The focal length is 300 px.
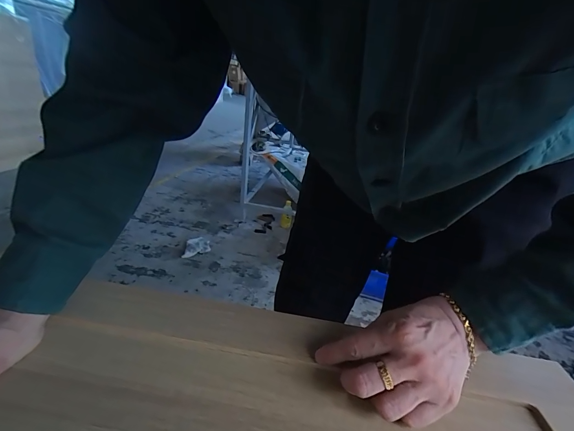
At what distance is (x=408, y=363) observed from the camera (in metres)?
0.220

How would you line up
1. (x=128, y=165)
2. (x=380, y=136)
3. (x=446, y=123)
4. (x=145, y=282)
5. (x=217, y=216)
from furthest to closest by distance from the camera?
(x=217, y=216)
(x=145, y=282)
(x=128, y=165)
(x=380, y=136)
(x=446, y=123)

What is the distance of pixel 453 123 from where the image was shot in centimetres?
17.0

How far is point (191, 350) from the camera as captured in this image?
0.266 meters

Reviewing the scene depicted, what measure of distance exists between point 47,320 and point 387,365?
0.288 metres

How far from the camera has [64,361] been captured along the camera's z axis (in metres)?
0.247

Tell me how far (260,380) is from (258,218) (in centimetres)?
173.8

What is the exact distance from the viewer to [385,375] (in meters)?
0.219

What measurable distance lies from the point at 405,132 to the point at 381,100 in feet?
0.079

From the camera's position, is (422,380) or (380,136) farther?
(422,380)

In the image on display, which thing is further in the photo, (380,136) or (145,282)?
(145,282)

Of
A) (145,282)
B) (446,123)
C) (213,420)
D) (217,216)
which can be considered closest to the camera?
(446,123)

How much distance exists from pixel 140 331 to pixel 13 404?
8.8 cm

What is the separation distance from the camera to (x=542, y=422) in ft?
0.808

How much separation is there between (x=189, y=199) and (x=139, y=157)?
1.924m

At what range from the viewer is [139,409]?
0.711ft

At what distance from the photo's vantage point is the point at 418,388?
220mm

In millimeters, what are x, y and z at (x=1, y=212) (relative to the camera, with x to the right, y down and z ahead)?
(-1670, -18, 1780)

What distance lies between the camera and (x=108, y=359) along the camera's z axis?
9.93 inches

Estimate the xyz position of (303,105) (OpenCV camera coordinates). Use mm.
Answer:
(11, -72, 199)

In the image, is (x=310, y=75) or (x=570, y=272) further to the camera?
(x=570, y=272)

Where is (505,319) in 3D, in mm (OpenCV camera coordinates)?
(168, 79, 234)

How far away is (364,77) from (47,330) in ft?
1.051
